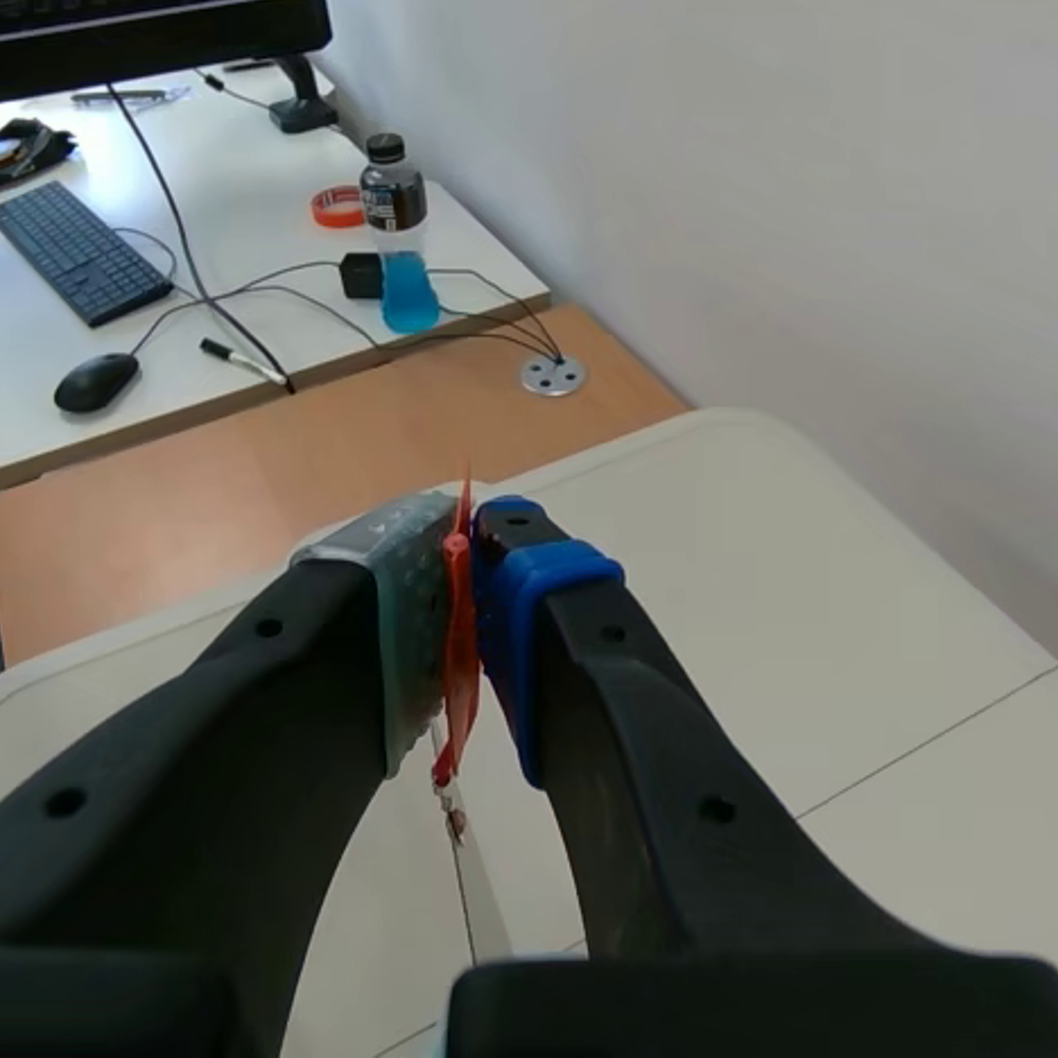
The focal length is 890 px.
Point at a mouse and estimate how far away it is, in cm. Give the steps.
Position in the image: (100, 378)
Edge pixels: (68, 409), (124, 353)
Span in the image = √((124 - 68)² + (409 - 353)²) = 79 px
Real span ≈ 8.8 cm
Distance = focal length × real span / span in the image = 890 × 8.8 / 79 = 99.1 cm
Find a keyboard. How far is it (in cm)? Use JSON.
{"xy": [66, 243], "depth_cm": 119.2}
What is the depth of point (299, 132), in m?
1.452
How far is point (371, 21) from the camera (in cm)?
136.1
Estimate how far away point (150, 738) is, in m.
0.070
